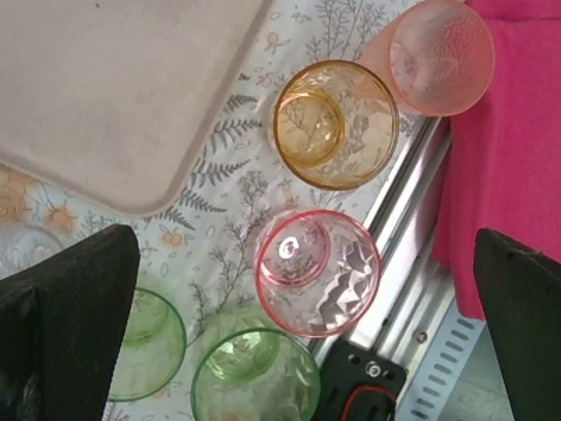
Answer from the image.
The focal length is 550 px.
Of the surface at column 263, row 176 and the surface at column 383, row 63, the one farther from the camera is the surface at column 263, row 176.
Comparing the surface at column 35, row 397 with the surface at column 420, row 64, the object at greater depth is the surface at column 420, row 64.
The camera sees the surface at column 348, row 308 at a depth of 37.7 cm.
The depth of the surface at column 285, row 393 is 41.6 cm.
